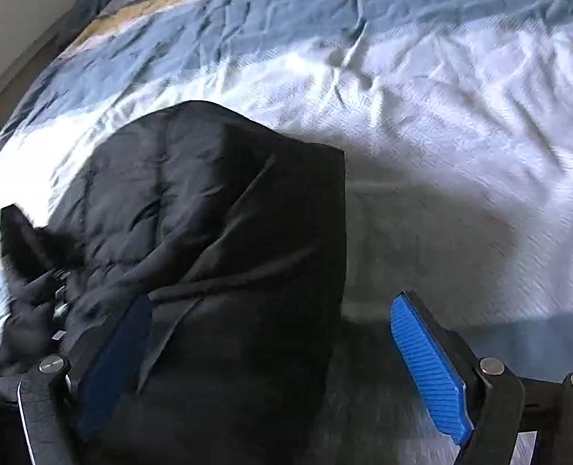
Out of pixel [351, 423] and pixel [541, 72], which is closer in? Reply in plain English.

Of pixel [351, 423] and pixel [541, 72], the lower depth value goes to pixel [351, 423].

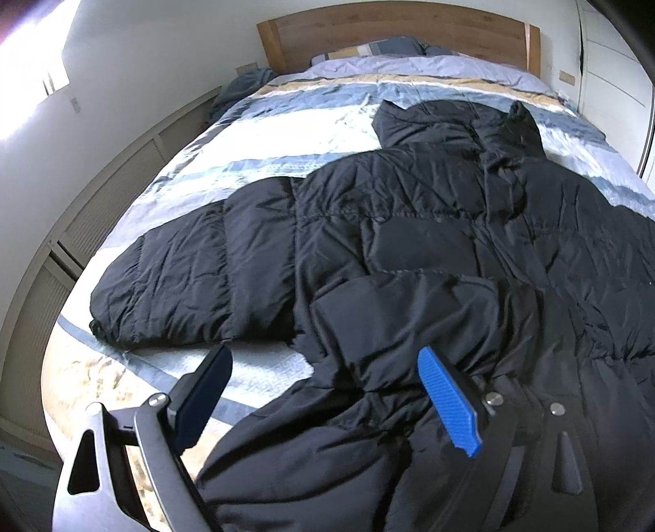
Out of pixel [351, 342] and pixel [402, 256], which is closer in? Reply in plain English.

Of pixel [351, 342] and pixel [402, 256], the lower depth value goes to pixel [351, 342].

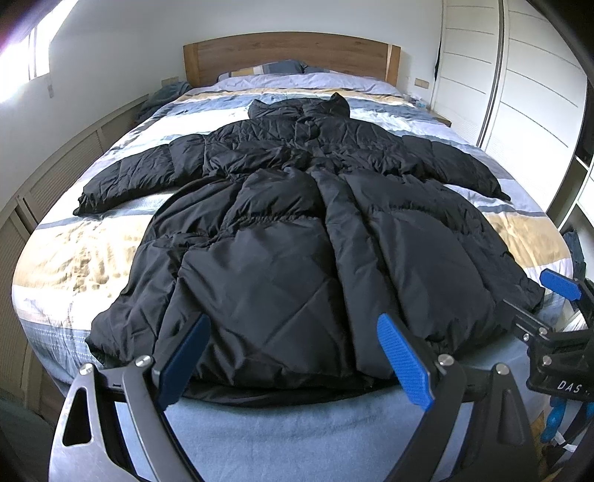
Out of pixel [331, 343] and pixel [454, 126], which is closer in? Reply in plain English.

Of pixel [331, 343] and pixel [454, 126], the lower depth value goes to pixel [331, 343].

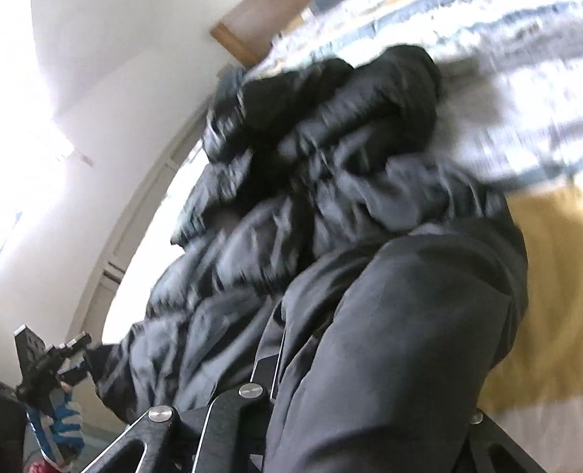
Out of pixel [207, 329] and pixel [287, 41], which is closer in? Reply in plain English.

Of pixel [207, 329] and pixel [287, 41], the lower depth value goes to pixel [207, 329].

